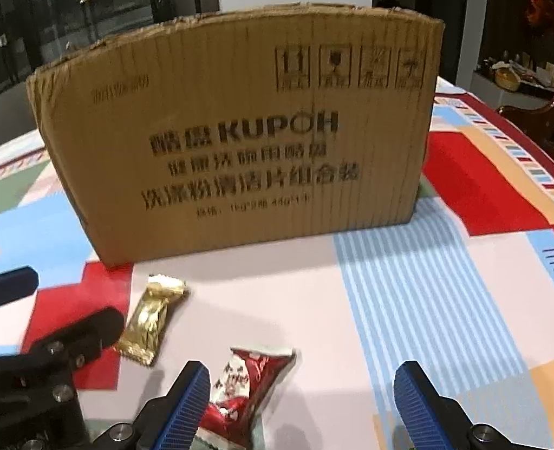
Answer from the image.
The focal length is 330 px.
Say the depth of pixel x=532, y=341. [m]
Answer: Somewhere near 0.157 m.
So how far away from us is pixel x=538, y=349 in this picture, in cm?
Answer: About 15.2 cm from the camera.
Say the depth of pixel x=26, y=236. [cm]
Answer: Looks like 28.4 cm.
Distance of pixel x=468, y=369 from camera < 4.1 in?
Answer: no
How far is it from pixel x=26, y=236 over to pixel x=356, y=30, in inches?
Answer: Around 13.8 in.
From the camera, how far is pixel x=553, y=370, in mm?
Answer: Somewhere near 139 mm.
